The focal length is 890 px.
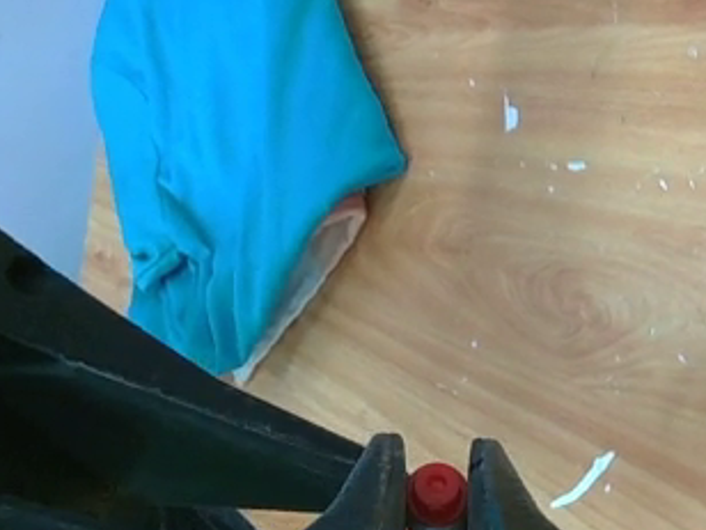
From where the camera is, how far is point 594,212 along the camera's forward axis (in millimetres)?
293

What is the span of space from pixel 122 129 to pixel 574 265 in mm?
370

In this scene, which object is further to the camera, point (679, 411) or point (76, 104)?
point (76, 104)

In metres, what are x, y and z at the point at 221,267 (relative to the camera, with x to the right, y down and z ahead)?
(-0.065, 0.002, 0.462)

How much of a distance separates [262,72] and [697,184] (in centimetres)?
23.4

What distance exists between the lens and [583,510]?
11.15 inches

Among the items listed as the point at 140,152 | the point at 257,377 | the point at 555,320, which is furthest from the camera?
the point at 140,152

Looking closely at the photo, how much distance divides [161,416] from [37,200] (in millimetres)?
660

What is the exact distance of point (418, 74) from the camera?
38.4cm

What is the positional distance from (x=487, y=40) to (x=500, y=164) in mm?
51

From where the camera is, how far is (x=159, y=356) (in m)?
0.17

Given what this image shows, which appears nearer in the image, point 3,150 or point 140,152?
point 140,152

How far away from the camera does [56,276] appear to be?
168 millimetres

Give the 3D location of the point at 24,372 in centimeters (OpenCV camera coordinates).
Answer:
(-5.8, 1.9, 16.3)

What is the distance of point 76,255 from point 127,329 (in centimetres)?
66.5

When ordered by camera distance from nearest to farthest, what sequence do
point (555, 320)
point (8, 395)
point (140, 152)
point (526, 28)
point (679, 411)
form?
point (8, 395) → point (679, 411) → point (555, 320) → point (526, 28) → point (140, 152)

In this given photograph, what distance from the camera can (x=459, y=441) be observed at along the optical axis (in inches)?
13.33

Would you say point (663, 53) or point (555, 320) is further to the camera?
point (555, 320)

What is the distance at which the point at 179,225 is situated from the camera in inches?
20.08

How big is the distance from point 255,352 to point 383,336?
9.8 cm

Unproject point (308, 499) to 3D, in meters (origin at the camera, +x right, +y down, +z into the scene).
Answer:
(-0.009, 0.047, 0.176)

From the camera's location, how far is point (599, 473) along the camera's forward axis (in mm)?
279

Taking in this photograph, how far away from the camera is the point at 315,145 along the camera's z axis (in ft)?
1.30
